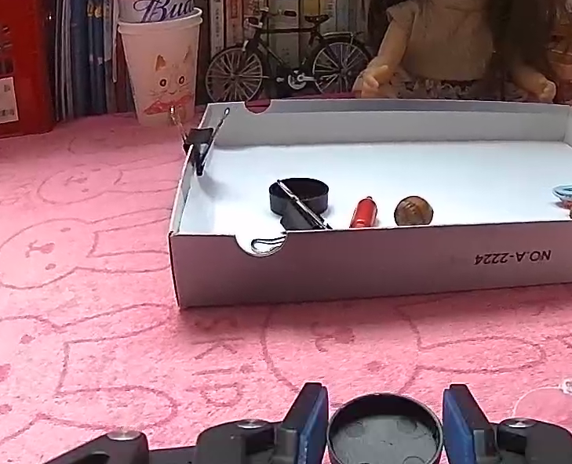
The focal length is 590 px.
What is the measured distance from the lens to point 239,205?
0.344m

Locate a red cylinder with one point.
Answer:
(366, 212)

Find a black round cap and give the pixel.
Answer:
(300, 194)

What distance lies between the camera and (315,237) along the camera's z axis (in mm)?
237

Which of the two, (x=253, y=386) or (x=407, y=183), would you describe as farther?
(x=407, y=183)

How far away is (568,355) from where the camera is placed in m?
0.210

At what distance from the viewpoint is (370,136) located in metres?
0.452

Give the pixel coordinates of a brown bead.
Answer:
[413, 210]

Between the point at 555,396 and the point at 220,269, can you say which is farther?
the point at 220,269

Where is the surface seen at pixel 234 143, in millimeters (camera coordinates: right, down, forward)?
(-40, -68, 449)

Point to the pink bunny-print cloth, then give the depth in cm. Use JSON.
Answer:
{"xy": [1, 359], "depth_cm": 22.1}

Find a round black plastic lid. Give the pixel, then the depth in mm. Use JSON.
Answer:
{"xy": [386, 443], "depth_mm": 158}

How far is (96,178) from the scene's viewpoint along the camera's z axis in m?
0.405

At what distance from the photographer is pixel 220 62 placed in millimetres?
579

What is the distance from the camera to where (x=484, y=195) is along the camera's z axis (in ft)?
1.160

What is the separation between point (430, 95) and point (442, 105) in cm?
8.9

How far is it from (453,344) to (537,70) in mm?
388

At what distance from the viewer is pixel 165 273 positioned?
0.924 feet

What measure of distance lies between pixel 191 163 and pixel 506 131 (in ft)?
0.883

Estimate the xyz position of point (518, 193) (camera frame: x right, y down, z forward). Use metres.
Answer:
(0.150, -0.026, 0.361)

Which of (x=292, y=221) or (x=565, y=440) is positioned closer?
(x=565, y=440)

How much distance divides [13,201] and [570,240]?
346 mm
